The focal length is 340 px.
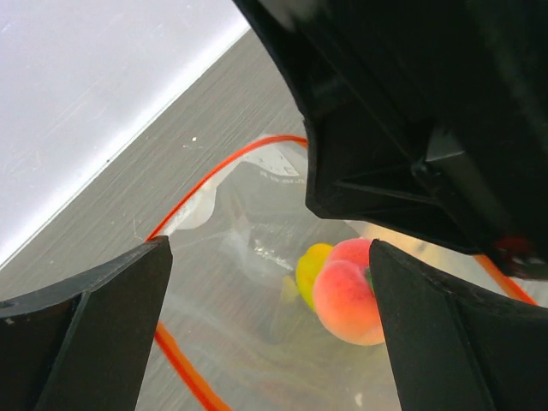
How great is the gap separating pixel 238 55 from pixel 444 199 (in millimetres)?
616

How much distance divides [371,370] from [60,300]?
30.9 cm

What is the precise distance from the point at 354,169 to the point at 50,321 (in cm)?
9.2

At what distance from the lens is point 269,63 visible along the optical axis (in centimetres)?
57.3

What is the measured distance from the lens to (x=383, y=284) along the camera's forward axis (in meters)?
0.131

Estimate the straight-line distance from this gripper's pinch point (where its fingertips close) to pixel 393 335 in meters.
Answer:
0.061

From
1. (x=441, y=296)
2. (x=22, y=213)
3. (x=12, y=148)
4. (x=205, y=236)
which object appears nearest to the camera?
(x=441, y=296)

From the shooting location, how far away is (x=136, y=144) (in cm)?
57.5

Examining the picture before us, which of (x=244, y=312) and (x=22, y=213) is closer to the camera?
(x=244, y=312)

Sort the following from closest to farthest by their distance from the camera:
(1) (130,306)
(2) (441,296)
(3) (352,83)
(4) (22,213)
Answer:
1. (3) (352,83)
2. (2) (441,296)
3. (1) (130,306)
4. (4) (22,213)

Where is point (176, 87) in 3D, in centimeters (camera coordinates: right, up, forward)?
(-18.0, 22.0, 61.5)

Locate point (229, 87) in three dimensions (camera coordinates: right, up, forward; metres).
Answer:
(-0.076, 0.204, 0.573)

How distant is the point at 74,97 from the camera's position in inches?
20.11

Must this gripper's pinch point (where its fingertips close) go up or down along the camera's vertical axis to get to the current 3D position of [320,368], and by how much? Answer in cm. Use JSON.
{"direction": "down", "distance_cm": 14.3}

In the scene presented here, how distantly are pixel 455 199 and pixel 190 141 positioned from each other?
51.2cm

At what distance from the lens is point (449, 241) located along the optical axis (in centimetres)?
10.2

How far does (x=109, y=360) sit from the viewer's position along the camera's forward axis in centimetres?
9.3

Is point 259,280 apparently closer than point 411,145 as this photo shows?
No

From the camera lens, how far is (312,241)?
1.303 feet

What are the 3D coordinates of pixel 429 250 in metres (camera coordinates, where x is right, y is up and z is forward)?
(0.164, -0.046, 0.353)

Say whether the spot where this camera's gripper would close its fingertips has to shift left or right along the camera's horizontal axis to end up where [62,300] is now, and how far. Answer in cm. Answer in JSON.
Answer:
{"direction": "left", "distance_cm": 4.7}

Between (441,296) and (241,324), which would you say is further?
(241,324)

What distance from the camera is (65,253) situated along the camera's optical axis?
0.504m

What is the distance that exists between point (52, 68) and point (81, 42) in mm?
56

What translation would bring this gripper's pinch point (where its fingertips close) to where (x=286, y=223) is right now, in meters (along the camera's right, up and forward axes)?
(0.017, -0.003, 0.269)

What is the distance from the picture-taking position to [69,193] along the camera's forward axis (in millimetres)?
569

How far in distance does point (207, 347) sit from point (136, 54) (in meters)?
0.468
